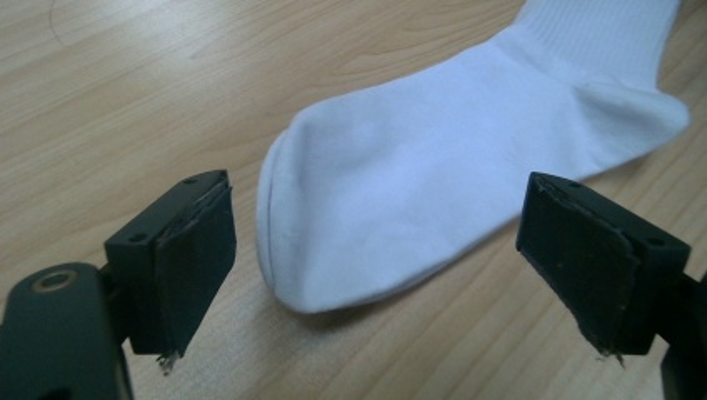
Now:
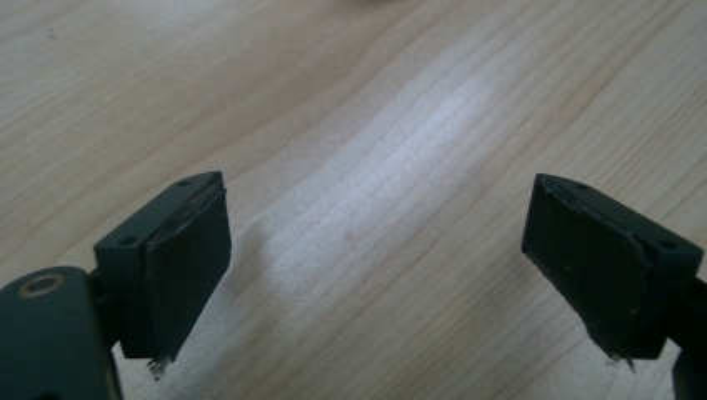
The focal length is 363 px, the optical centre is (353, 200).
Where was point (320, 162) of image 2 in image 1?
out of view
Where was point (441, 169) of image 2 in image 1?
out of view
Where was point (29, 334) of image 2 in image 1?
on the gripper
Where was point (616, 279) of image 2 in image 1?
on the gripper
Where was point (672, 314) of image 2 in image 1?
on the gripper
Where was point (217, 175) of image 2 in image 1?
on the gripper
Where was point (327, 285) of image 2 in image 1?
out of view
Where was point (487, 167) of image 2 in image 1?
out of view
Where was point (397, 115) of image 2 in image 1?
out of view
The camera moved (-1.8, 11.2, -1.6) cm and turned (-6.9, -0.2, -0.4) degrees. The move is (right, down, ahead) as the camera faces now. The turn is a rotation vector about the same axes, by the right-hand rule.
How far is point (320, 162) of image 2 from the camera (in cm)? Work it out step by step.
Match in image 1: out of view, so can't triangulate
Estimated depth ≈ 12.6 cm
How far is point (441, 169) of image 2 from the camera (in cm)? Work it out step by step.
Match in image 1: out of view, so can't triangulate
Estimated depth ≈ 12.7 cm
